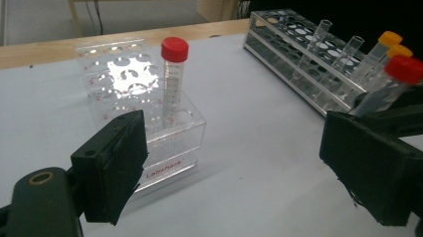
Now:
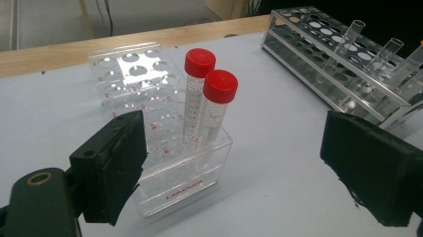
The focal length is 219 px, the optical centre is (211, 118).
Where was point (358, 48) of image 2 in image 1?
[328, 46]
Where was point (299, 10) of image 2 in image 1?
[277, 12]
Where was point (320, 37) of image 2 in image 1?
[294, 36]
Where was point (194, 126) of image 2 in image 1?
[171, 109]
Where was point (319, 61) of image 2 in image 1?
[294, 59]
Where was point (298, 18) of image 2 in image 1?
[277, 20]
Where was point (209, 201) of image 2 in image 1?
[187, 182]
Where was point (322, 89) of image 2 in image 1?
[298, 85]
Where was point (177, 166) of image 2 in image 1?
[154, 142]
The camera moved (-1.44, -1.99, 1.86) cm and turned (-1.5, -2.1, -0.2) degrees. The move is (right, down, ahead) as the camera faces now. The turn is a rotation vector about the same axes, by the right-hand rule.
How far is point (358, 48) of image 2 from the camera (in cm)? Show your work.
In image 1: (328, 46)
Lens distortion: small
Corrected for the turn = (328, 46) rotated by (1.5, 2.1, 0.2) degrees = (340, 38)
Parallax in x = 340 - 358 = -18 px
Pixels from centre = 340 - 211 = 129 px
Depth = (focal length * move right - pixels from centre * move ahead) / parallax = (219 * (-1.44) - 129 * 1.86) / (-18) = (-315.36 - 239.94) / (-18) = -555.3 / (-18) = 30.8 cm
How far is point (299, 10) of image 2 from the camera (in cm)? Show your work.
In image 1: (277, 12)
Lens distortion: small
Corrected for the turn = (277, 12) rotated by (1.5, 2.1, 0.2) degrees = (287, 4)
Parallax in x = 287 - 299 = -12 px
Pixels from centre = 287 - 211 = 76 px
Depth = (focal length * move right - pixels from centre * move ahead) / parallax = (219 * (-1.44) - 76 * 1.86) / (-12) = (-315.36 - 141.36) / (-12) = -456.72 / (-12) = 38.1 cm
